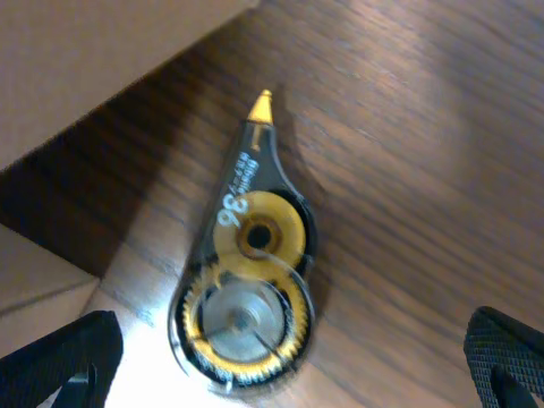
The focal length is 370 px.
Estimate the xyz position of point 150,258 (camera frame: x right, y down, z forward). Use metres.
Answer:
(-0.043, 0.020, 0.133)

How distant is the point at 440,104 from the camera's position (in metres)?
0.131

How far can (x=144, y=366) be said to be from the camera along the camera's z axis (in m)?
0.132

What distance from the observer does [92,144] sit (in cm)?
13.5

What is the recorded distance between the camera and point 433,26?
0.434 feet

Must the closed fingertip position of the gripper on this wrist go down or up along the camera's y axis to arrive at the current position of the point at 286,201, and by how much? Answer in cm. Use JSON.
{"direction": "up", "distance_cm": 3.5}

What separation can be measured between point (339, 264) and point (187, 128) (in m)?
0.073

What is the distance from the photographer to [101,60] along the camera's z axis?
0.070 meters

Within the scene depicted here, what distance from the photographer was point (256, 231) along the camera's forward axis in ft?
0.389

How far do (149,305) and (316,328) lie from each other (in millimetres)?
60

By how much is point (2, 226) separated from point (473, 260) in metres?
0.169

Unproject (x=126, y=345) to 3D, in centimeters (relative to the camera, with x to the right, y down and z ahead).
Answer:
(-5.2, 5.0, 13.3)

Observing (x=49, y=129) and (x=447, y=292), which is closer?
(x=49, y=129)

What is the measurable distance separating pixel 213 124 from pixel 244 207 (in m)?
0.036

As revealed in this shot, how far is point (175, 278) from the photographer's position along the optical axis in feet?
0.435

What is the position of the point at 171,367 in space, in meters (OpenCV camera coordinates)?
(-0.035, 0.058, 0.132)

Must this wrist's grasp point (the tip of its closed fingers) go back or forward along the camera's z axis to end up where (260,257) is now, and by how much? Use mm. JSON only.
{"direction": "forward", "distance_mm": 24}

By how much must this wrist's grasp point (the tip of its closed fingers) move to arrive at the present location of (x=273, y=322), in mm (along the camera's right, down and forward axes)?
(-4, 4, 23)

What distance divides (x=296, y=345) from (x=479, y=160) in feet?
0.304

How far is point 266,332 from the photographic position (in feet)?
0.388

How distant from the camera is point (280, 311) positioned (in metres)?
0.118

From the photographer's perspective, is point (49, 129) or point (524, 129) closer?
point (49, 129)

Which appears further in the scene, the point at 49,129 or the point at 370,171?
the point at 370,171

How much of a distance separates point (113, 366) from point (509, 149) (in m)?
0.146

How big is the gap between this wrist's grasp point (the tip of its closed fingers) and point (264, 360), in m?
0.030
